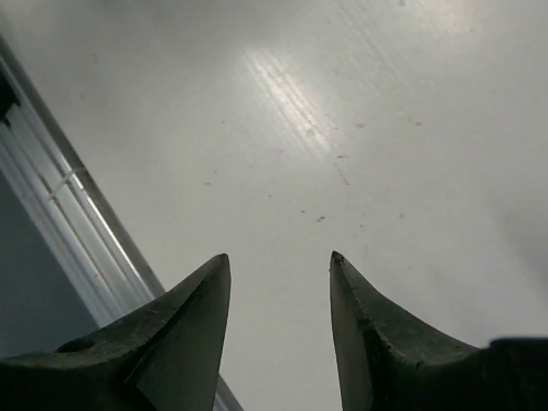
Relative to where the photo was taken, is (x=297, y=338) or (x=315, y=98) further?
(x=297, y=338)

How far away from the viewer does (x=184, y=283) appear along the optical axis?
116mm

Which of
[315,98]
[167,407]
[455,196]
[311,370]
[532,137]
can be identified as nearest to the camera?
[167,407]

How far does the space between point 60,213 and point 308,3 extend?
13.14 inches

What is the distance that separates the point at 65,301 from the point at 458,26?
47.2cm

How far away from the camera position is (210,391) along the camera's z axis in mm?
117

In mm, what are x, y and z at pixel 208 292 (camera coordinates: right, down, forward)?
(-17, 23, 116)

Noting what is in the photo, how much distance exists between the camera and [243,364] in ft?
1.33

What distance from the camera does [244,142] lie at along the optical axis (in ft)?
1.19

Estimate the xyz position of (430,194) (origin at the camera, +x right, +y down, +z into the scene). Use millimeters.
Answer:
(112, -8, 304)

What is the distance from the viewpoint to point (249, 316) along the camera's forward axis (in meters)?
0.39

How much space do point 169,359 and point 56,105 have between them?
43.7 centimetres

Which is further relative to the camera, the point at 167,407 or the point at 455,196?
the point at 455,196

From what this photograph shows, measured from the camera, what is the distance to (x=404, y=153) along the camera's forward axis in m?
0.31

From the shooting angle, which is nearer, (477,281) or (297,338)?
(477,281)

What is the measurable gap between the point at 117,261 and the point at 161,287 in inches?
2.23

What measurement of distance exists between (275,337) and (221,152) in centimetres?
16.9

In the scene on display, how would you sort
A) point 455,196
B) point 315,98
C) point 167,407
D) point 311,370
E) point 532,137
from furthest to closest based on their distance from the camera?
point 311,370
point 315,98
point 455,196
point 532,137
point 167,407

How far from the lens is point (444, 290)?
0.31m

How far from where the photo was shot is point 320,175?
338 mm

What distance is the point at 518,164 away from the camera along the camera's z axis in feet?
0.91

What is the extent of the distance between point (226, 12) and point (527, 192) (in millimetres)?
260

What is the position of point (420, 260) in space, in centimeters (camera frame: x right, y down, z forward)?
(10.8, 4.1, 31.5)
